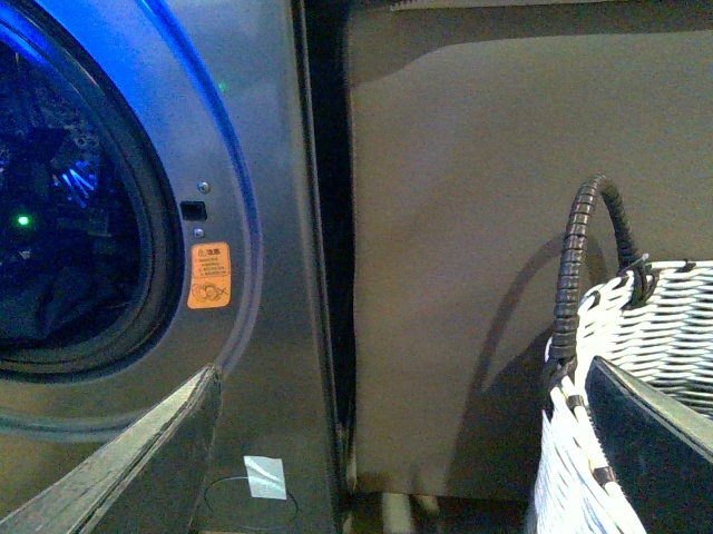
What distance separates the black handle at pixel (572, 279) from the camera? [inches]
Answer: 8.3 in.
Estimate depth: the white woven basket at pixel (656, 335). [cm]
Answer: 34.5 cm.
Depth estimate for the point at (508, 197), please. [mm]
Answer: 316 mm.
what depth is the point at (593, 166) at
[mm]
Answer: 300 mm.
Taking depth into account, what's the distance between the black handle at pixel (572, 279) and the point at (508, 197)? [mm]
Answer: 120 mm.
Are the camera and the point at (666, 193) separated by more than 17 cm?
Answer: Yes.
